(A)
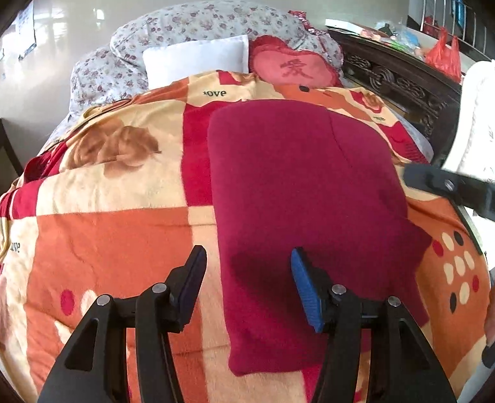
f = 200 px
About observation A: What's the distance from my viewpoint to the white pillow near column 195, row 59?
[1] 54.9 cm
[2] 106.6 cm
[1]
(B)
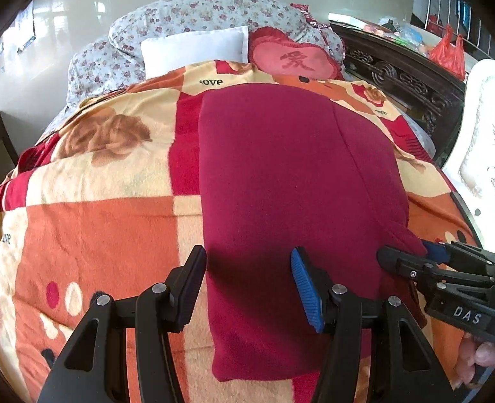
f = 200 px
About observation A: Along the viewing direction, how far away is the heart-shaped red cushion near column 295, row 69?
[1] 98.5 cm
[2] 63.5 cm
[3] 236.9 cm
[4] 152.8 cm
[2]
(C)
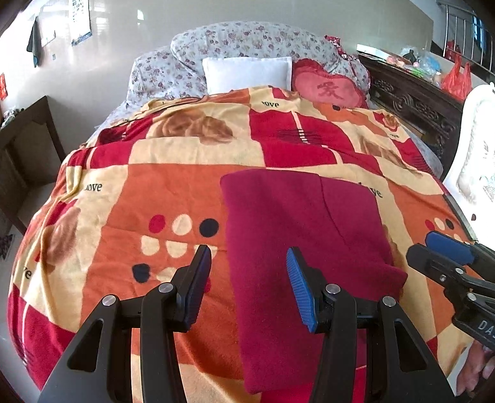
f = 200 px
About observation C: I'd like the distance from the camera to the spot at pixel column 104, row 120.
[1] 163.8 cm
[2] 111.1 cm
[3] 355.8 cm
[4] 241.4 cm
[2]
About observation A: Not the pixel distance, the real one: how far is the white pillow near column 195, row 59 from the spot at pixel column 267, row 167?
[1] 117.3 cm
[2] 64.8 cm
[2]
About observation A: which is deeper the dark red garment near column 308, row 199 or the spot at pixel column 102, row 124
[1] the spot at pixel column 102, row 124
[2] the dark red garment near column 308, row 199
[1]
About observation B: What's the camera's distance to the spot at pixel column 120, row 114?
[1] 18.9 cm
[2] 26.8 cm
[2]
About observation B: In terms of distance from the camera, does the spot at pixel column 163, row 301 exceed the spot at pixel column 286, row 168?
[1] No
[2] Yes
[1]
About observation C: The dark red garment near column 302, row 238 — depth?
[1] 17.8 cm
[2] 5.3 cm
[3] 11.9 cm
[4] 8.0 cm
[1]
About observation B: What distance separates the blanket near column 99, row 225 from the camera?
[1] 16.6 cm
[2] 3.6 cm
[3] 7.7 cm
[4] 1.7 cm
[1]
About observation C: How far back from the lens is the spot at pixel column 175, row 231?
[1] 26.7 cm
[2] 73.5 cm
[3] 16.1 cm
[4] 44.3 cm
[1]
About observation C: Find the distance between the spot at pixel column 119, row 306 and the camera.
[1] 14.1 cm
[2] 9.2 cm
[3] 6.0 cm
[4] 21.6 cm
[3]
